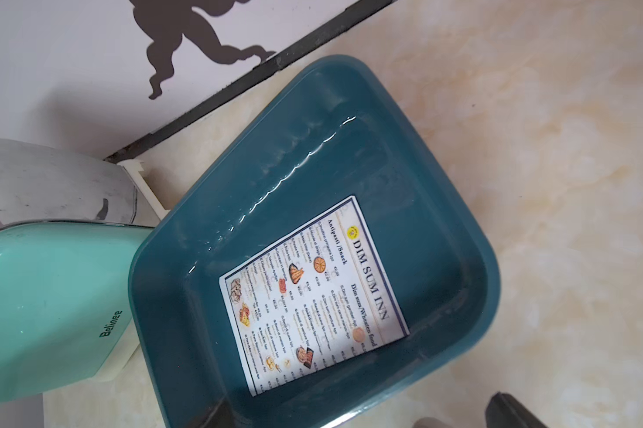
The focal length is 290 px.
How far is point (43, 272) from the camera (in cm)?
27.5
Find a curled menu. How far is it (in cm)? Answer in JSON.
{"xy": [309, 297], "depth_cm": 31.5}
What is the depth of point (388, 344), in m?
0.281
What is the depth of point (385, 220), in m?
0.286
